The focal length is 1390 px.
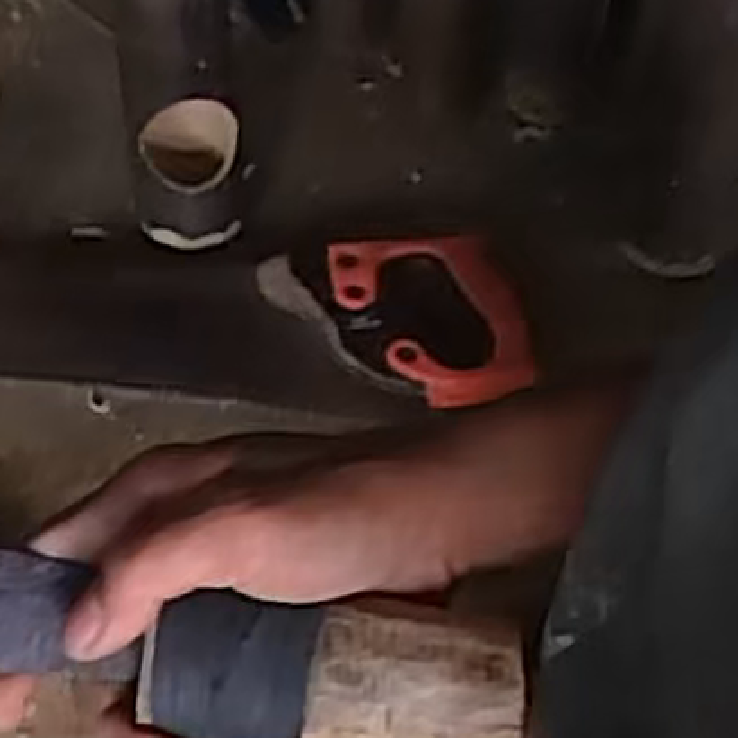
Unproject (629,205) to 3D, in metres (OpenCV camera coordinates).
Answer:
(0.161, -0.101, 0.848)

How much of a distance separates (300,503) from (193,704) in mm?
69

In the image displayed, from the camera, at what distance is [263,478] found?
1.353 ft

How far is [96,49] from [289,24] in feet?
0.50

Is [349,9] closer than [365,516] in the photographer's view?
No

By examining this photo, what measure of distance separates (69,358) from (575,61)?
37.1cm

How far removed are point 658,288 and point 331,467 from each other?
1.449ft

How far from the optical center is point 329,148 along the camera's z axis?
91.4 cm

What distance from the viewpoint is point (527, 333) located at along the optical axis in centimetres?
79.9

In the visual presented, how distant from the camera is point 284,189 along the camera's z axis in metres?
0.89

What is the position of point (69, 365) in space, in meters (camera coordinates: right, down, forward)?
(-0.168, -0.002, 0.783)

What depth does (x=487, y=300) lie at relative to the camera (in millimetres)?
812

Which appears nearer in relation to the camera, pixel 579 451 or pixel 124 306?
pixel 579 451

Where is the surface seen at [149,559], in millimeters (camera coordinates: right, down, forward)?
(-63, 54, 406)

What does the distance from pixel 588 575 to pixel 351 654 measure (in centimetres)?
7.8

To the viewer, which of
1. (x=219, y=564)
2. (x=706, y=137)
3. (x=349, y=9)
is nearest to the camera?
(x=219, y=564)

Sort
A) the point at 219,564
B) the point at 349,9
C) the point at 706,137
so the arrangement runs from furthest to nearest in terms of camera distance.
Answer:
the point at 349,9
the point at 706,137
the point at 219,564

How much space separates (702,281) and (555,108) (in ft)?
0.51

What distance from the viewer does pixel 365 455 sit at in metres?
0.42

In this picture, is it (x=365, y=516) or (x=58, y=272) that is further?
(x=58, y=272)

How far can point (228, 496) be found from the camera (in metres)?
0.41

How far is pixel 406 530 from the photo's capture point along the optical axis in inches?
16.60

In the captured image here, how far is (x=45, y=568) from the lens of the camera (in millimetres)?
438
